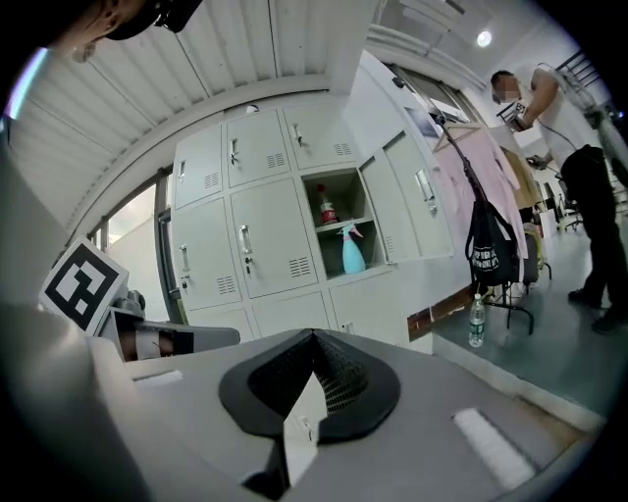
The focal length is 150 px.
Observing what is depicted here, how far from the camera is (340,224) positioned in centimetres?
57.5

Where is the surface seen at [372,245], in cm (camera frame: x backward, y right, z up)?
(-70.6, 28.6, 3.5)

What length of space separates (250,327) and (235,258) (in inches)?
10.28

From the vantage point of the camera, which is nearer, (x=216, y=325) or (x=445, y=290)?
(x=216, y=325)

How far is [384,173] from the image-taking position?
1.484 ft

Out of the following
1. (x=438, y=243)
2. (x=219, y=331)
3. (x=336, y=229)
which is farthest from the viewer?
(x=336, y=229)

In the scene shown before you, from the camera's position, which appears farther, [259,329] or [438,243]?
[259,329]

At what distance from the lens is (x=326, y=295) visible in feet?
1.66

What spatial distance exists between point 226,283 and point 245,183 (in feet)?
1.28

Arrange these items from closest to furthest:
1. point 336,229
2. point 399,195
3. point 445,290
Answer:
point 399,195
point 336,229
point 445,290

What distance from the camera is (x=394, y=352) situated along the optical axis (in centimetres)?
6.2

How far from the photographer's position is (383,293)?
0.52 metres

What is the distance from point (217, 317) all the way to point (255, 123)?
34.11 inches

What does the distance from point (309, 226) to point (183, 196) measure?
583 mm

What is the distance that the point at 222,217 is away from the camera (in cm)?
50.9

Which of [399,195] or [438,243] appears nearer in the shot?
[438,243]

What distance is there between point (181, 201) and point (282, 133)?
1.756 feet

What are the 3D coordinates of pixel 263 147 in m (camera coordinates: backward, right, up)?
(-0.535, -0.215, 0.446)

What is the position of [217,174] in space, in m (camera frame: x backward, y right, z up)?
(-0.519, -0.409, 0.332)

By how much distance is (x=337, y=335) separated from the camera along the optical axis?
91mm

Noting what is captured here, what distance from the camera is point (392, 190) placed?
1.458 ft

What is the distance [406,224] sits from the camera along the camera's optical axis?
16.68 inches

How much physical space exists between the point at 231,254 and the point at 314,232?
1.033ft
